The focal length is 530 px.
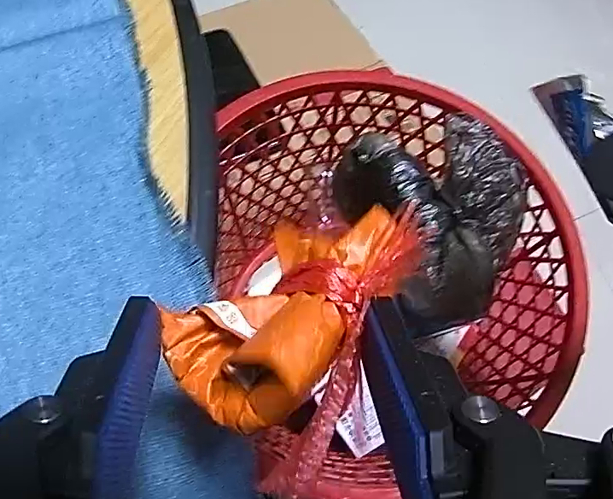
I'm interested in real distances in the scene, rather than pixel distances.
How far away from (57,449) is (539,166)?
1.011 feet

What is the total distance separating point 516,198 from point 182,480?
243mm

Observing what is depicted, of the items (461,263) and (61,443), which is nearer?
(61,443)

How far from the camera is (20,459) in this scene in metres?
0.063

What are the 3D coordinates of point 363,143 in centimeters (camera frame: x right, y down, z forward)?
(3.4, -6.2, 30.5)

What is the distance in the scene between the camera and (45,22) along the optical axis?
0.254 meters

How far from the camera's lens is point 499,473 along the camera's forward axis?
69 millimetres

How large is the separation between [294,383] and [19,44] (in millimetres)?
254

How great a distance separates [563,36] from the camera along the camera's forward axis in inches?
45.70

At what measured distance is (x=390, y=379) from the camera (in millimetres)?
96

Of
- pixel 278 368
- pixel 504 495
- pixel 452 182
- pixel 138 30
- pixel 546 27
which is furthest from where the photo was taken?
pixel 546 27

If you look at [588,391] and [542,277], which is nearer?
[542,277]

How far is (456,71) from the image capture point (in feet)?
3.512

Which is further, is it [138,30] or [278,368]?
[138,30]

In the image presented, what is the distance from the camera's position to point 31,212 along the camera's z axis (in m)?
0.210

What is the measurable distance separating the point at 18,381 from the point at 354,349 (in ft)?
0.463

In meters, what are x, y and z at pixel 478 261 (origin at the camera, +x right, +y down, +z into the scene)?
(0.094, 0.008, 0.277)

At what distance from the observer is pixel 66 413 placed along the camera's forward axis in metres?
0.074

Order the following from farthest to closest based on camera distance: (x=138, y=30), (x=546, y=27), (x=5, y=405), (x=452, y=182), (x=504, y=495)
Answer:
(x=546, y=27) > (x=452, y=182) > (x=138, y=30) > (x=5, y=405) > (x=504, y=495)

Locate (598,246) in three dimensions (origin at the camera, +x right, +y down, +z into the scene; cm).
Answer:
(57.3, 1.1, 92.3)

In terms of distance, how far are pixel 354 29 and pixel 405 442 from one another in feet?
1.628

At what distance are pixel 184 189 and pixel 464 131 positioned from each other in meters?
0.184

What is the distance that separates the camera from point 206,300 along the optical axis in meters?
0.203
